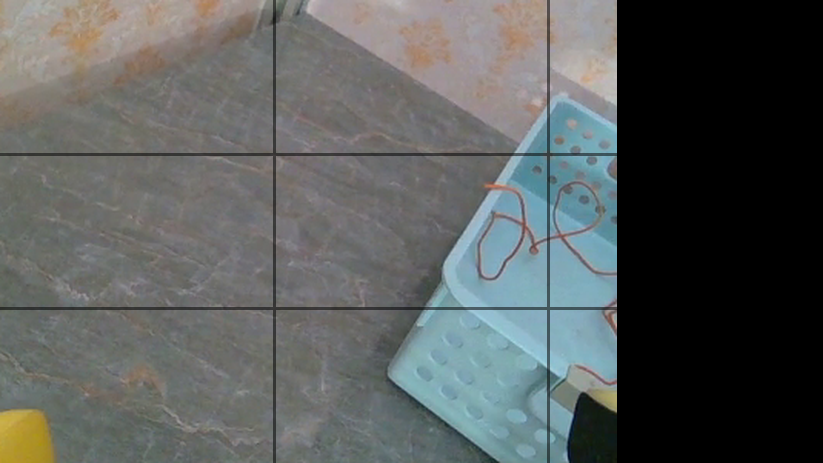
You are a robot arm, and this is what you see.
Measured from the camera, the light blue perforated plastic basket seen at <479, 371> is 282 mm away.
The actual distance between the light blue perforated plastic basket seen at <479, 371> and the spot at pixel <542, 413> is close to 31 mm.
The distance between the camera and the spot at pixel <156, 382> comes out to 277 mm.
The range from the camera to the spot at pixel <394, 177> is 462 mm.
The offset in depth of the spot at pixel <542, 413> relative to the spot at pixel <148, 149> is -114 mm.
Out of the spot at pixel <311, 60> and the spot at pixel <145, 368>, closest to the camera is the spot at pixel <145, 368>.
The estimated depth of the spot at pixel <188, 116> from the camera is 426 mm.
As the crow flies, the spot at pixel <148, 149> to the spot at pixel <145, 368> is 158 mm.
